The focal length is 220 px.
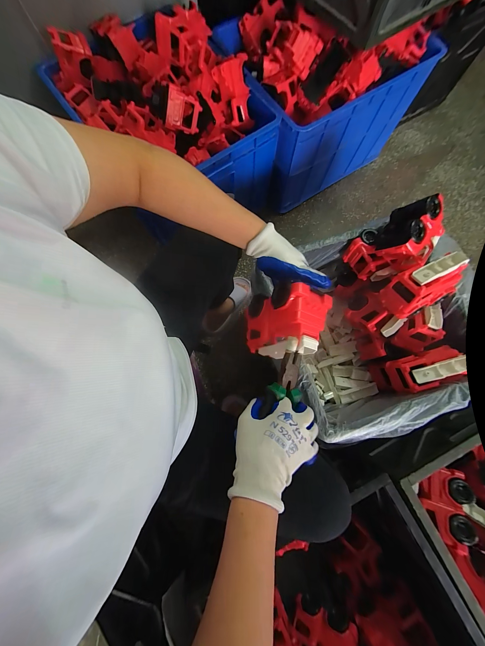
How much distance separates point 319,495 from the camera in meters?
0.388

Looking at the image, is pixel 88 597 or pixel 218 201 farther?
pixel 218 201

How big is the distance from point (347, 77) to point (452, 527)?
45.74 inches

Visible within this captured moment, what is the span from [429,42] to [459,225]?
0.635 m

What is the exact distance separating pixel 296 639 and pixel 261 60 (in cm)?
156.4

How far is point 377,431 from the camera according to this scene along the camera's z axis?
463 millimetres

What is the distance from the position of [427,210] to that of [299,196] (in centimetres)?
59.1

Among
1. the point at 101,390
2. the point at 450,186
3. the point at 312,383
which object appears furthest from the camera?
the point at 450,186

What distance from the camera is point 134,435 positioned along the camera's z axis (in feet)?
0.690

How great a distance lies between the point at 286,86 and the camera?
2.140 feet

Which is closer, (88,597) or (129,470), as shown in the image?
(88,597)

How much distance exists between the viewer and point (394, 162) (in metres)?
1.052

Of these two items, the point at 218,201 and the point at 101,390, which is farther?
the point at 218,201

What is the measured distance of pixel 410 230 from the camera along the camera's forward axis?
45.7 cm

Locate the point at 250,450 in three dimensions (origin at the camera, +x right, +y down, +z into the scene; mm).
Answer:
(10, 149, 262)

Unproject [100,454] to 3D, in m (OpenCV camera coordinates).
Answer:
(-0.113, 0.104, 0.178)

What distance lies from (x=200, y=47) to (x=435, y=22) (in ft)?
2.552

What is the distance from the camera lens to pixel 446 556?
15.97 inches

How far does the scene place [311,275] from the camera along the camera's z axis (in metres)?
0.356

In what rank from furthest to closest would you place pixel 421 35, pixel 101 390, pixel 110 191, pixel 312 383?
pixel 421 35
pixel 312 383
pixel 110 191
pixel 101 390

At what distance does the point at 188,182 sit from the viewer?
11.73 inches

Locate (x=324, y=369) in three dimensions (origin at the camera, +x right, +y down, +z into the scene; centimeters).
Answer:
(25.8, 14.6, 70.8)

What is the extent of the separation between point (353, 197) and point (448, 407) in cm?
92.0
